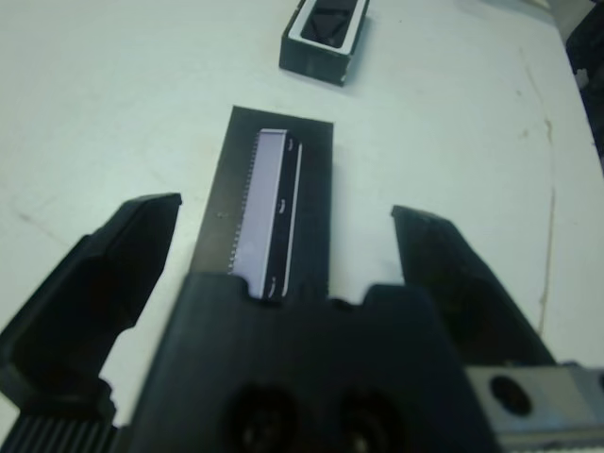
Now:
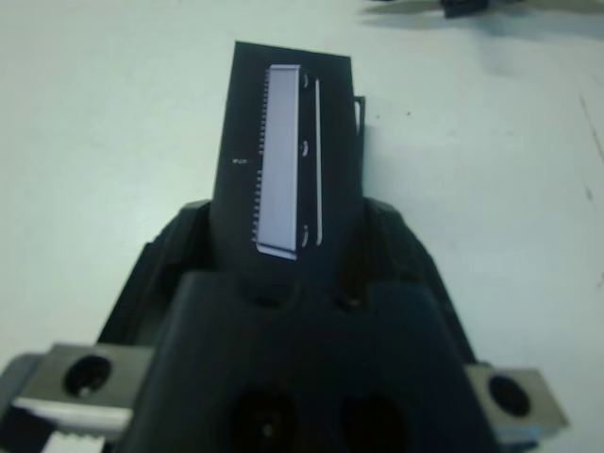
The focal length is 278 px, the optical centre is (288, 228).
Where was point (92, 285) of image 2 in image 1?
[113, 48]
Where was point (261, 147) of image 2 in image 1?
moved
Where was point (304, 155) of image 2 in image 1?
moved
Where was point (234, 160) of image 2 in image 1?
moved
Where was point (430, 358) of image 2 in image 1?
on the gripper
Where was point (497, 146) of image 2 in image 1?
[460, 53]
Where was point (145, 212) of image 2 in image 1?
[176, 18]
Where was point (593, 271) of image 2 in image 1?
[518, 130]
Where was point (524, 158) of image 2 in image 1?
[477, 63]
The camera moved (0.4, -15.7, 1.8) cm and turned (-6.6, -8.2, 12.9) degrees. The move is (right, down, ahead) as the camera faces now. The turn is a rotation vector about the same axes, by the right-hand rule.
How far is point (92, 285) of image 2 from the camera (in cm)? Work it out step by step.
Same point in image 1: (113, 48)
Lens distortion: small
With the camera's turn undone = (113, 48) rotated by (6.6, 8.2, -12.9) degrees = (116, 58)
Disparity in y = 58 − 285 = -227 px
Pixels from centre = 58 − 228 = -170 px
Depth = (focal length × move down − pixels from centre × move ahead) ÷ disparity = (278 × (-15.7) − (-170) × 1.8) ÷ (-227) = (-4364.6 − (-306)) ÷ (-227) = -4058.6 ÷ (-227) = 17.9 cm
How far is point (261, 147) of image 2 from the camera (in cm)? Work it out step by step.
Same point in image 1: it moved, so can't triangulate
Estimated depth ≈ 10.5 cm
